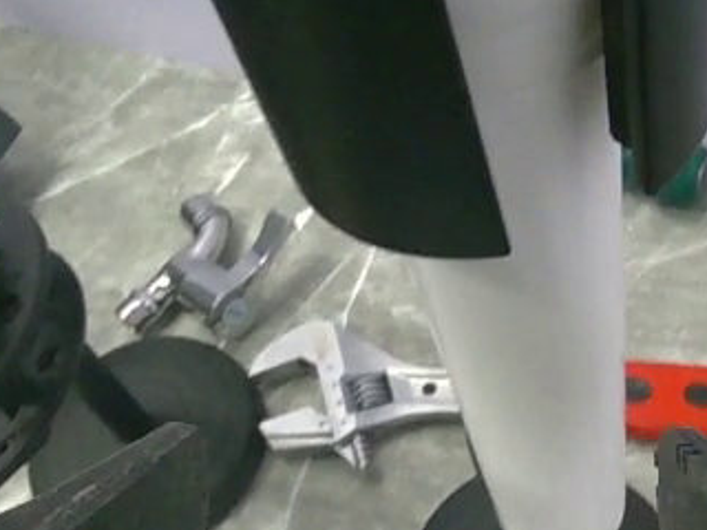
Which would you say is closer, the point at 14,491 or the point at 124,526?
the point at 124,526

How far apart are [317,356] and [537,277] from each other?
32.0cm

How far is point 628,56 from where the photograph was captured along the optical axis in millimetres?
98

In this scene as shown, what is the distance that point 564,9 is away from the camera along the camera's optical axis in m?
0.095

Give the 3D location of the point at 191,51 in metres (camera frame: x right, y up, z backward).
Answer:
(-0.099, 0.131, -0.620)

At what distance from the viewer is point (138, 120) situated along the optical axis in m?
0.605

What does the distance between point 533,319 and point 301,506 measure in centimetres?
29.7

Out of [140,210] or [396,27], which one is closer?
[396,27]

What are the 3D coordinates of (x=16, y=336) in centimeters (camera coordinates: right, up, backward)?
(-8.4, -1.8, -25.0)

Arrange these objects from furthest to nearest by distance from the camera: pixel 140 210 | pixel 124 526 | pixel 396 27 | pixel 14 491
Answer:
1. pixel 140 210
2. pixel 14 491
3. pixel 124 526
4. pixel 396 27

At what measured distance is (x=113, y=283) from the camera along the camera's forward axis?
0.526 meters

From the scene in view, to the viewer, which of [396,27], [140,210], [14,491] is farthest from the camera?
[140,210]

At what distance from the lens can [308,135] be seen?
0.334 ft

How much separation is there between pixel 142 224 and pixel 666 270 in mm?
285

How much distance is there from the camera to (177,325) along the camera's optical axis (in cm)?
49.5

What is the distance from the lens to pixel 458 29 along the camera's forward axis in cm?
9.1

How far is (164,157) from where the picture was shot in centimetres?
57.9

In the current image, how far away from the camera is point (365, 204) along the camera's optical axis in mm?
105

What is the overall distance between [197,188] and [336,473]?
205 millimetres

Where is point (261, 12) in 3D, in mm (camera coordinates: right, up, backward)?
(-8, 23, -92)

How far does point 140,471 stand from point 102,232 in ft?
1.460

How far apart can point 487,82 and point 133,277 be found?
0.449 metres
